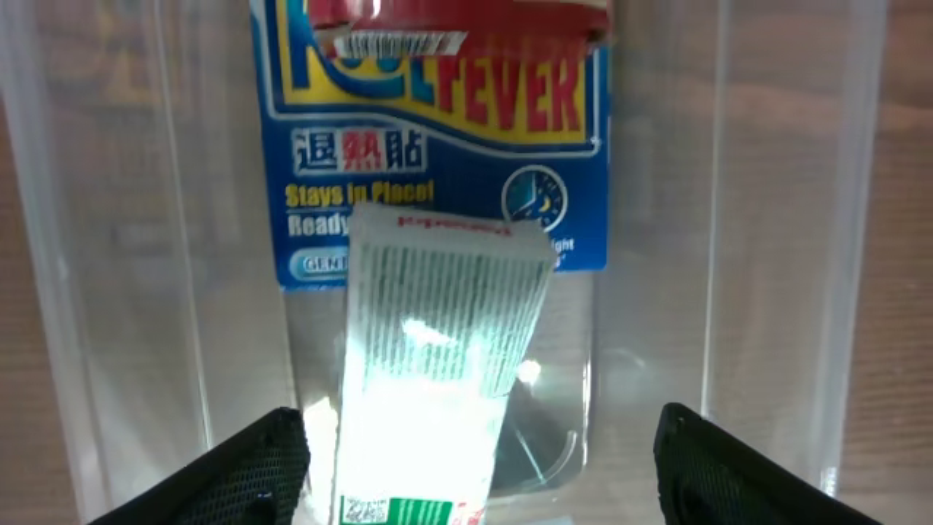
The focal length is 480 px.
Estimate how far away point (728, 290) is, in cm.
19.6
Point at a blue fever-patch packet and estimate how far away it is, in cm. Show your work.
Location: (436, 161)
Opposite edges: (264, 145), (608, 127)
Apparent size = √((608 − 264)² + (145 − 127)²) = 344 px
True size ≈ 10.0 cm
Depth = focal length × true size / apparent size = 480 × 10.0 / 344 = 14.0 cm
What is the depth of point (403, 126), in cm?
13.2
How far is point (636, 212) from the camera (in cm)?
18.5
